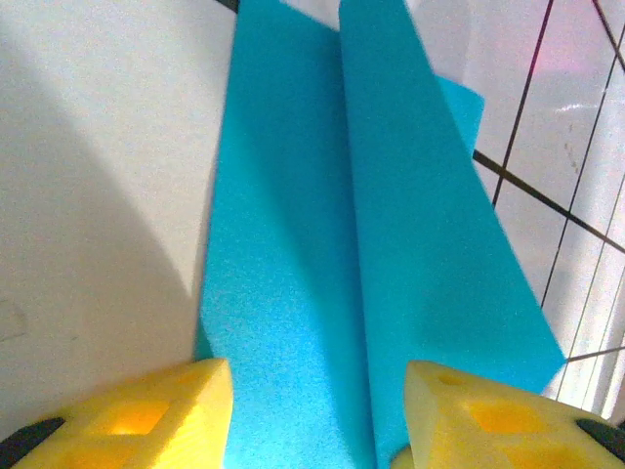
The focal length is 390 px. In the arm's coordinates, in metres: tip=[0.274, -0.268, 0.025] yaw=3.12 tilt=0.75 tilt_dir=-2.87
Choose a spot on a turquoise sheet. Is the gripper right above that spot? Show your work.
Turquoise sheet: at (280, 313)
Where the gripper would land: (279, 352)
Gap right in the picture ≈ 0.001 m
Gap up in the picture ≈ 0.011 m
Picture right, in the arm's axes = (cos(yaw), sin(yaw)) = (cos(3.12), sin(3.12)) = (-1.000, 0.022)
Picture up, in the arm's axes = (-sin(yaw), cos(yaw)) = (-0.022, -1.000)
Move = gap right × picture right + gap up × picture up = 0.001 × (-1.000, 0.022) + 0.011 × (-0.022, -1.000) = (-0.001, -0.011) m
Goal = tip + move = (0.274, -0.268) + (-0.001, -0.011) = (0.273, -0.279) m
Distance to move = √((-0.001)² + (-0.011)²) = 0.011 m
Lined up (within 0.02 m)? 0.011 < 0.02, so yes
